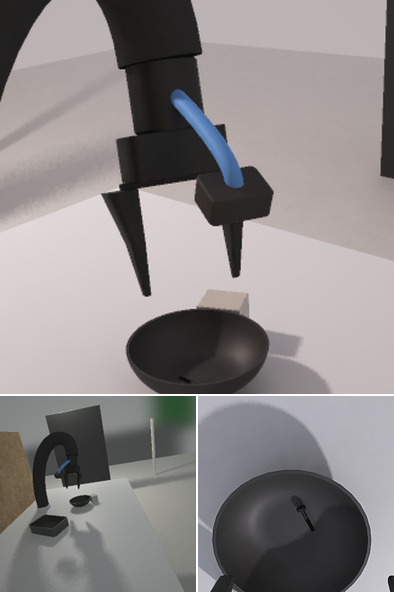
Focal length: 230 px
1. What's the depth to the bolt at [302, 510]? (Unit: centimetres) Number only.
22.7
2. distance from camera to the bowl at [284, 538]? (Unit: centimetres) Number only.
24.8
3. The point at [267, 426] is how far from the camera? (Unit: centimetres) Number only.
21.5
